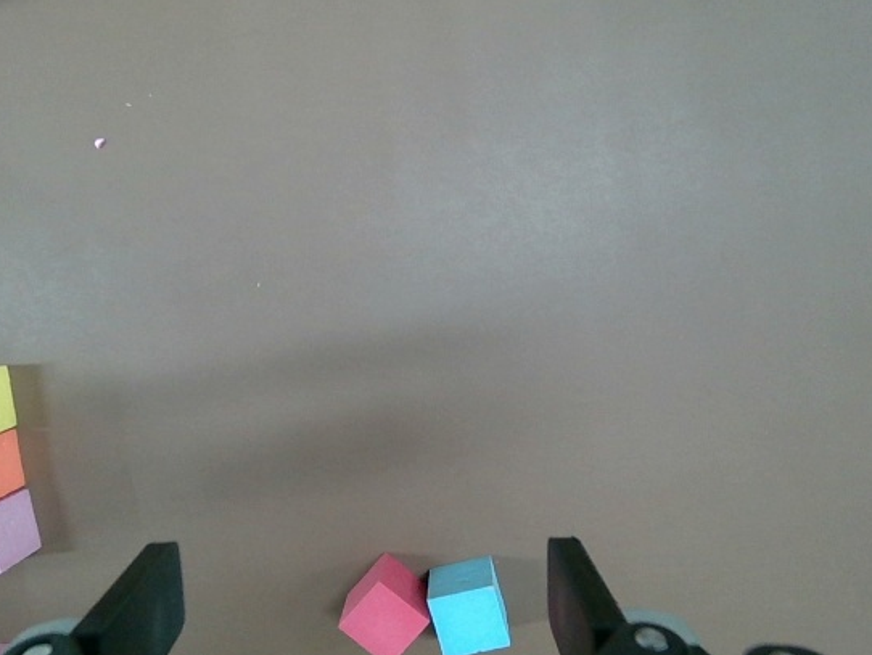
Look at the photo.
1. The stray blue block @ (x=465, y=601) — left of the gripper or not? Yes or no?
no
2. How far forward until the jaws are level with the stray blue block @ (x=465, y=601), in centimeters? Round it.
Projected onto the approach axis, the distance from the fingertips to the stray blue block @ (x=465, y=601) comes to 36 centimeters.
